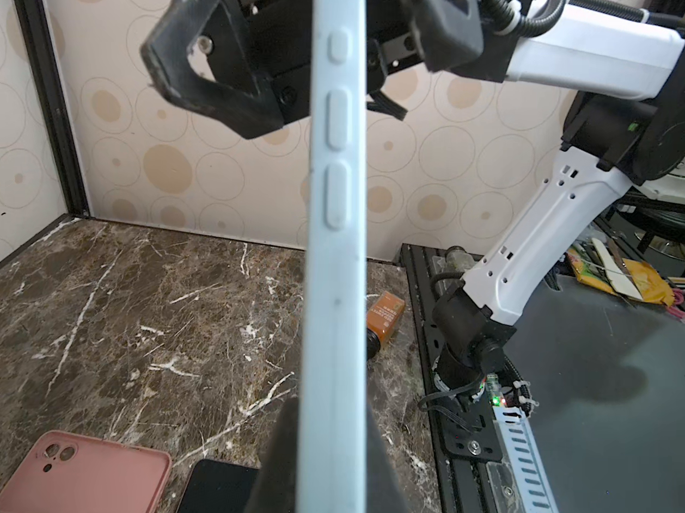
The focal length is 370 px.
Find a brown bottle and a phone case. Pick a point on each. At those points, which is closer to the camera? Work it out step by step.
Brown bottle: at (385, 314), depth ≈ 56.2 cm
Phone case: at (84, 482), depth ≈ 37.9 cm
Comparison: 37.9 < 56.2
Closer to the camera: phone case
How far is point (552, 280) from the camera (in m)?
0.727
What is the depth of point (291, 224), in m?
0.804
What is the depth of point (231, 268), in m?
0.677
